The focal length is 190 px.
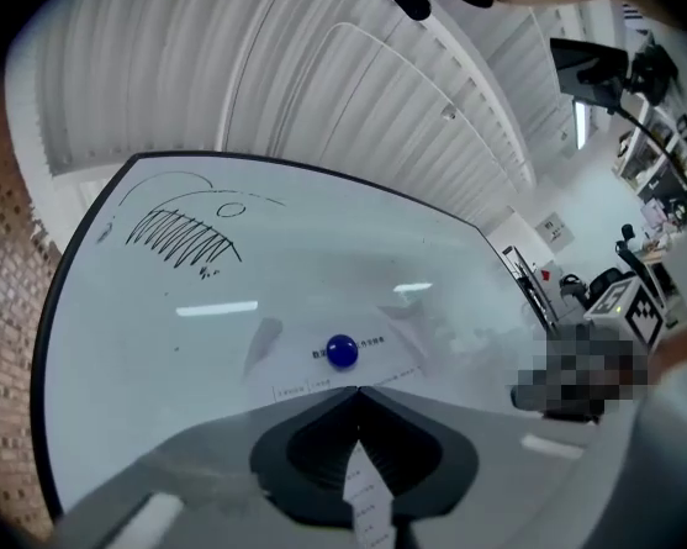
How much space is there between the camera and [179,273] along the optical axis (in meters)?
0.132

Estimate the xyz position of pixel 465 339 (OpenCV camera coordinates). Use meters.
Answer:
(0.182, 0.095, 0.235)

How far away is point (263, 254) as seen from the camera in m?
0.182

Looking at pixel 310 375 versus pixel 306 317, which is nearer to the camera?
pixel 310 375

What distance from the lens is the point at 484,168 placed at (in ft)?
5.868

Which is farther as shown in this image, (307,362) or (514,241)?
(514,241)

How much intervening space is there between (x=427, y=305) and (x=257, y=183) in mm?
304

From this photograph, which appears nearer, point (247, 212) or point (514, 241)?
point (247, 212)

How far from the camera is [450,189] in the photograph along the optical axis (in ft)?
6.720

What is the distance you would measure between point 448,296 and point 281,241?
267mm

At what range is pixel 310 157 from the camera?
1345 millimetres

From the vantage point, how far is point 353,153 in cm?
142.4

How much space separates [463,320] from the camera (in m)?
0.263

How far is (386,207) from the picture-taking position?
38.6cm

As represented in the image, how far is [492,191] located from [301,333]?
3.221m

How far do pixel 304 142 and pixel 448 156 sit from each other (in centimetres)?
145.8

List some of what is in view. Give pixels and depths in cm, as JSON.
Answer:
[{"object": "paper", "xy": [378, 355], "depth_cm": 16.4}]

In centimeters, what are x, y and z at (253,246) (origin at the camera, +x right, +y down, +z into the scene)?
(-9.3, -3.0, 18.3)
